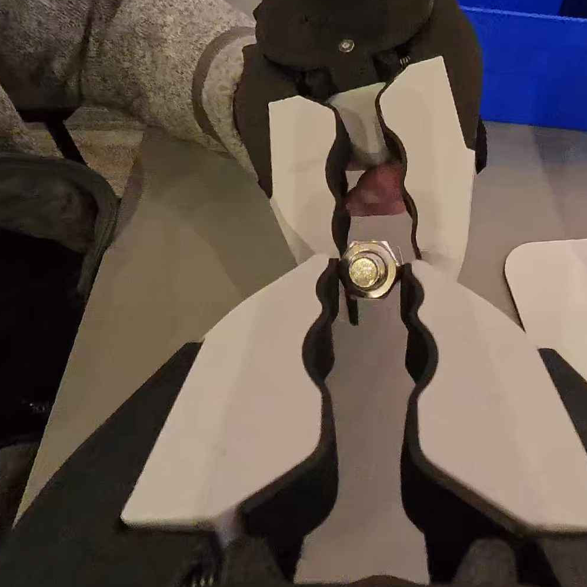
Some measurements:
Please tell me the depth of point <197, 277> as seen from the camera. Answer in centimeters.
Depth: 34.2 centimeters.
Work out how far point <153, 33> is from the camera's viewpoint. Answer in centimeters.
Approximately 34.7 centimeters.
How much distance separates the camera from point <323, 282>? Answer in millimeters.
Roughly 116 millimeters from the viewpoint.
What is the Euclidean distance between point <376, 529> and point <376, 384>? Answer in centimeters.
Around 8.0 centimeters.
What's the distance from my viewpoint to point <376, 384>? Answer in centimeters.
Estimated at 28.5 centimeters.
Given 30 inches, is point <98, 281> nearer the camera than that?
Yes.
